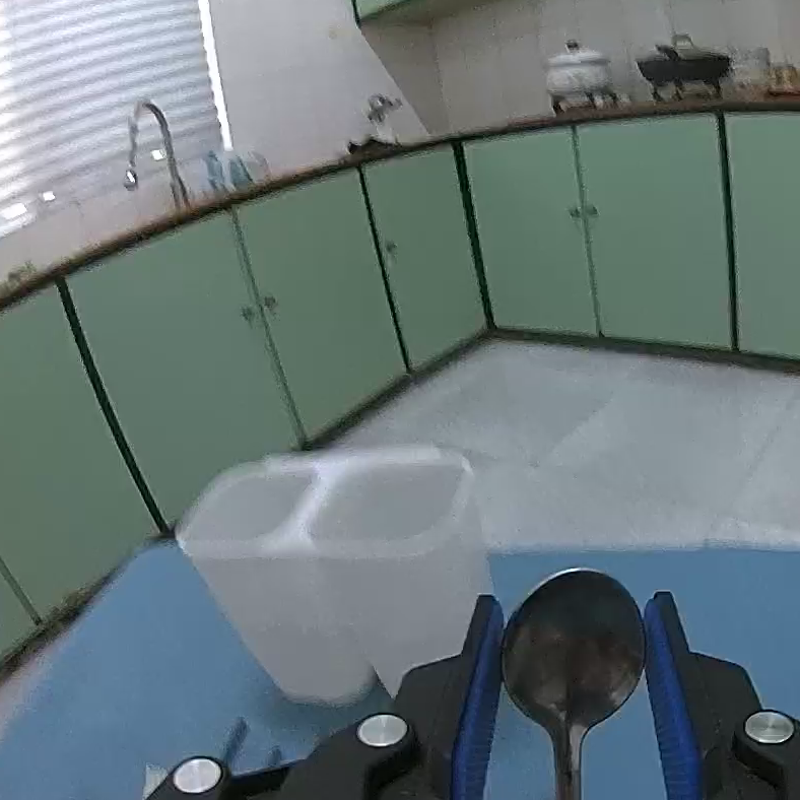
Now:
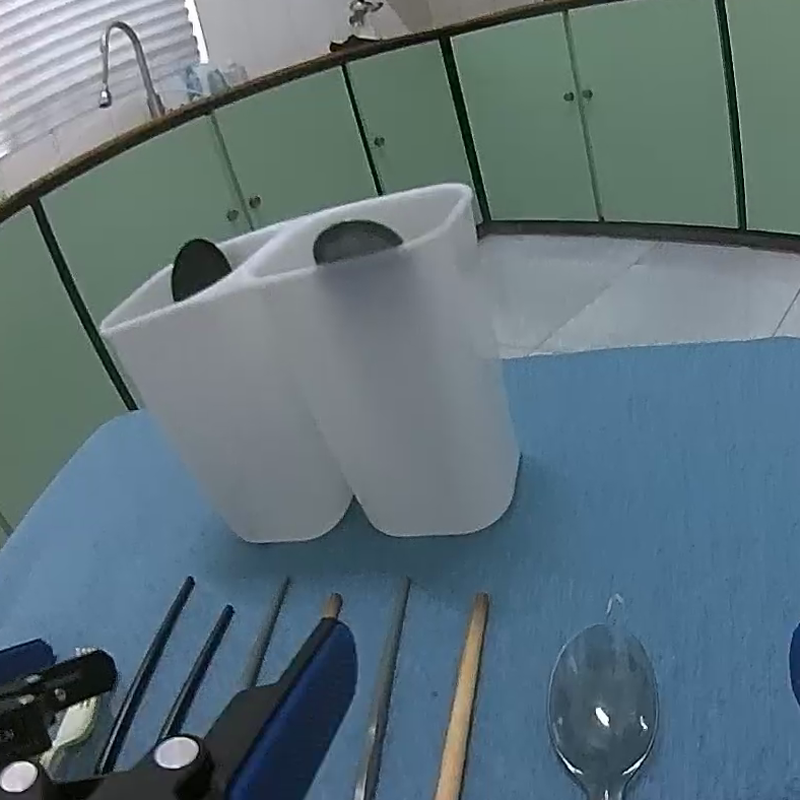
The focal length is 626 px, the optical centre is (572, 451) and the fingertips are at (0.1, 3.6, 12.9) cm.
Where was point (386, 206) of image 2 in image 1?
[408, 477]
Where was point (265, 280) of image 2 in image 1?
[319, 549]
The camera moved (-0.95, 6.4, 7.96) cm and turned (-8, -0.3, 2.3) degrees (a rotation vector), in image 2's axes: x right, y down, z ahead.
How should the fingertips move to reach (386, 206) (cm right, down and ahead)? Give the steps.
In image 1: (408, 477)
Lens distortion: too large to triangulate
Estimated depth ≈ 22.4 cm
Right of the camera ≈ -7.3 cm
Down from the camera ≈ -9.6 cm
From the fingertips = (right, down, depth) − fingertips = (-7.3, -9.6, 22.4) − (0.1, 3.6, 12.9) = (-7.4, -13.2, 9.5) cm
Is that point where the fingertips would close? no
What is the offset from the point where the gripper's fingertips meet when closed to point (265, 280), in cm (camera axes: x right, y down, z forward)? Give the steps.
In image 1: (319, 549)
Lens distortion: too large to triangulate
Estimated depth ≈ 17.3 cm
Right of the camera ≈ -9.6 cm
Down from the camera ≈ -5.3 cm
From the fingertips = (right, down, depth) − fingertips = (-9.6, -5.3, 17.3) − (0.1, 3.6, 12.9) = (-9.7, -8.9, 4.4) cm
Is that point where the fingertips would close? no
